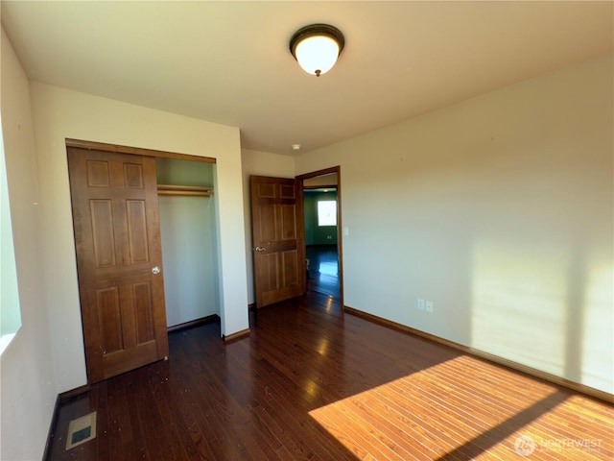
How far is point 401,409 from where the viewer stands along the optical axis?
1.81 m

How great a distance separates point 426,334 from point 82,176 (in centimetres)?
382

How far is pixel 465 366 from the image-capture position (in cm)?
232

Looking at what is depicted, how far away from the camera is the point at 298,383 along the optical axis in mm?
2127

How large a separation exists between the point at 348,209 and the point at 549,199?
216 cm

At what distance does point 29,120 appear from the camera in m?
1.80

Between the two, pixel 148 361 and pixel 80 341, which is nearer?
pixel 80 341

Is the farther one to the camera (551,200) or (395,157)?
(395,157)

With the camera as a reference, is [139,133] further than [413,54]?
Yes

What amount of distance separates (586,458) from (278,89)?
3.26 meters

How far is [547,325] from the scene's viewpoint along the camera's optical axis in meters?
2.09

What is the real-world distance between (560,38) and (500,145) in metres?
0.82

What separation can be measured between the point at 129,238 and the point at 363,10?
261cm

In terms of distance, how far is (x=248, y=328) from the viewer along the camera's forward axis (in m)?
3.15

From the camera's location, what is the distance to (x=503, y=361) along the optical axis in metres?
2.32

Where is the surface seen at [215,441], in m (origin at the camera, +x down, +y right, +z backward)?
(1.39, -0.60, -1.60)

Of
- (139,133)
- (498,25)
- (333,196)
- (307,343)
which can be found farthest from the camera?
(333,196)

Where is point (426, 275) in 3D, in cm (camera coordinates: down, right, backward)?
(52, 140, -284)

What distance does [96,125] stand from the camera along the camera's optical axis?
7.00ft

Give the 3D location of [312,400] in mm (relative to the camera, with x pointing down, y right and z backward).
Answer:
(1342, 42, -1919)

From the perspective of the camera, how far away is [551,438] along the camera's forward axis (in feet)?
5.08

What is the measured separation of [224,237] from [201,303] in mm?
1175

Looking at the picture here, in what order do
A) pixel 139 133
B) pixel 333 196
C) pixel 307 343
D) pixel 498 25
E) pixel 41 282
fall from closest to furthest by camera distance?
pixel 498 25, pixel 41 282, pixel 139 133, pixel 307 343, pixel 333 196
